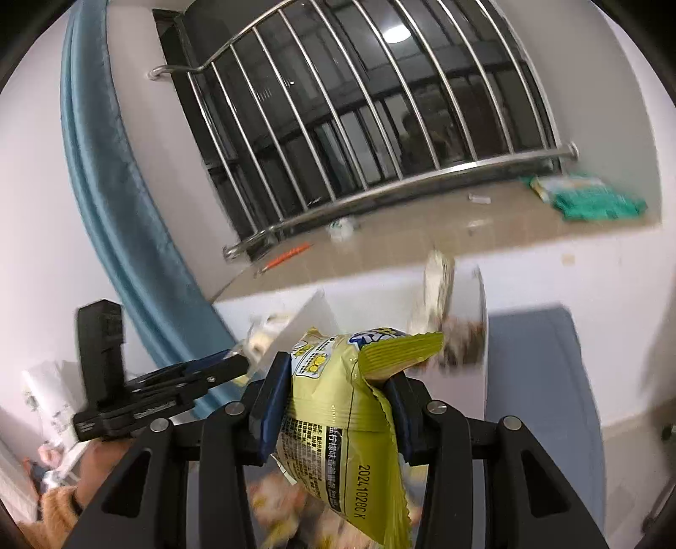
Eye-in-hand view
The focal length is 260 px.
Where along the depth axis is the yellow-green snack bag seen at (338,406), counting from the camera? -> 0.082 metres
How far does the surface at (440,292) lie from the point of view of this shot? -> 0.324 metres
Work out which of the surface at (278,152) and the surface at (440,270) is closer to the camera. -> the surface at (440,270)
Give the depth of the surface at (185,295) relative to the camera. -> 0.650 metres
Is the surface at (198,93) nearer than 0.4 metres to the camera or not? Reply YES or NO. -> NO
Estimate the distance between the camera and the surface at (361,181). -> 0.813 metres
